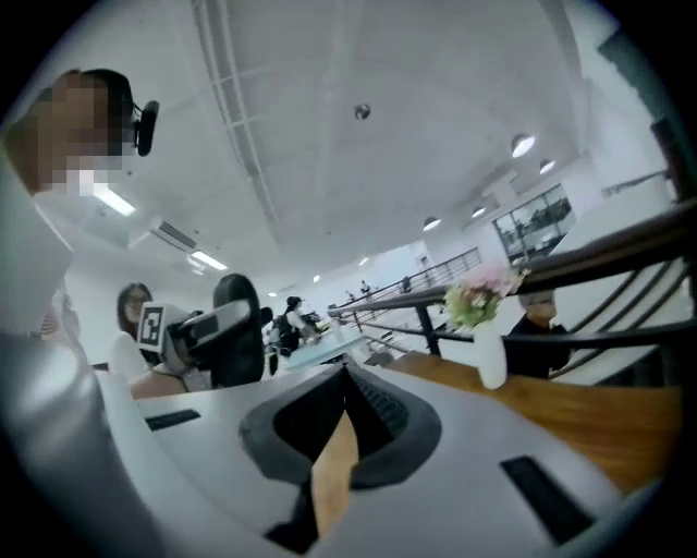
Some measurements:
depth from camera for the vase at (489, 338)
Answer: approx. 0.33 m
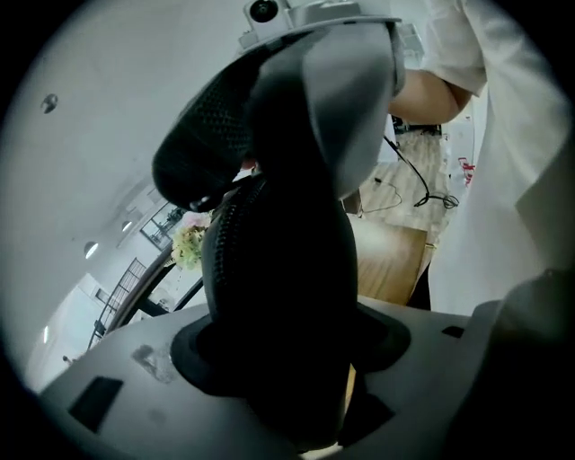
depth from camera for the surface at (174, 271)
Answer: approx. 4.75 m
